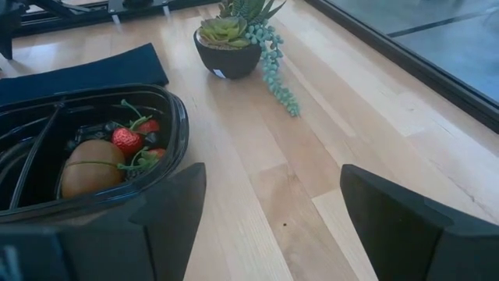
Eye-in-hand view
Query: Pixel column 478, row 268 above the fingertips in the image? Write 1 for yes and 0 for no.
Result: 0.
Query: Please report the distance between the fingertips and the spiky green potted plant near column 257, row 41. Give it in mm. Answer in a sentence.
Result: The fingertips are 267 mm from the spiky green potted plant near column 257, row 41.
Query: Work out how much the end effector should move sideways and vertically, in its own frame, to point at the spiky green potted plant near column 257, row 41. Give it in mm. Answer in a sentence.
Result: The gripper should go 1 mm to the right and 60 mm up.
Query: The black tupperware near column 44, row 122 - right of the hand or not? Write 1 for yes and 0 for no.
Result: 0
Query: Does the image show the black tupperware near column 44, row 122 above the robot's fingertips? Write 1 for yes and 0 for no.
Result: 1.
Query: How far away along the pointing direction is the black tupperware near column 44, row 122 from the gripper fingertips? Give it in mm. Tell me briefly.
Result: 176 mm ahead.
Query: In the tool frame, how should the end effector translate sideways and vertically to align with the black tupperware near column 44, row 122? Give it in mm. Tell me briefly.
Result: You'd move 241 mm to the left and 24 mm down.
